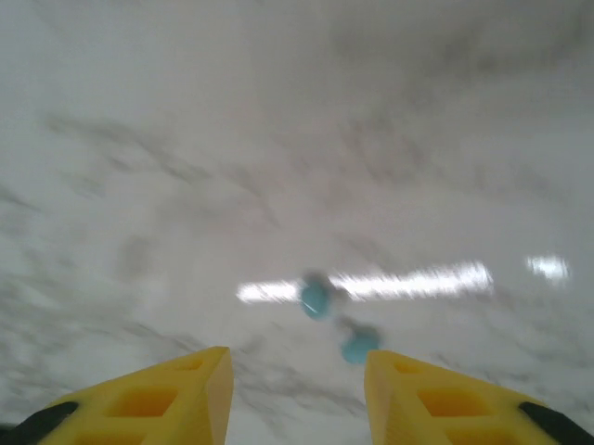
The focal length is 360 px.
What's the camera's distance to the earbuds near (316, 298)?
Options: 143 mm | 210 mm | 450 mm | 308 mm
210 mm
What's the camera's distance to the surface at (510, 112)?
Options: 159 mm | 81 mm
159 mm
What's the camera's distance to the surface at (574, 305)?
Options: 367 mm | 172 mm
172 mm
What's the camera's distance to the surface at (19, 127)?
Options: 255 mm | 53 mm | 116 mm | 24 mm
255 mm
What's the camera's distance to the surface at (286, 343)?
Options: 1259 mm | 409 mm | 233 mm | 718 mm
233 mm
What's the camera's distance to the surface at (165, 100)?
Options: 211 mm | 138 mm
211 mm
